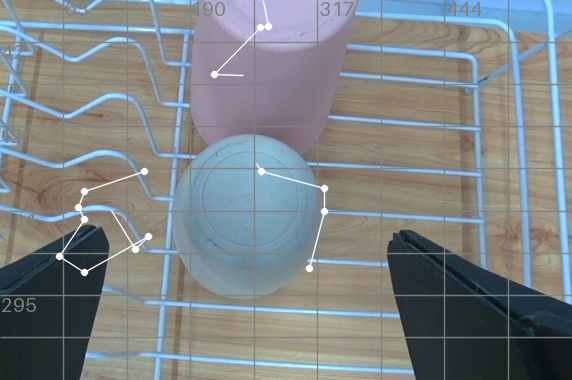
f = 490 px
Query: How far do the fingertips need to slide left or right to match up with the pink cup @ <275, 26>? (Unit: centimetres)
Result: right: 1.1 cm
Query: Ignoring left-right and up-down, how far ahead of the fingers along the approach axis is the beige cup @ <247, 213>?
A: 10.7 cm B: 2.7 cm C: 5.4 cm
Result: B
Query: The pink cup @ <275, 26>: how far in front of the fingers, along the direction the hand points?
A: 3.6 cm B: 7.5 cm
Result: B
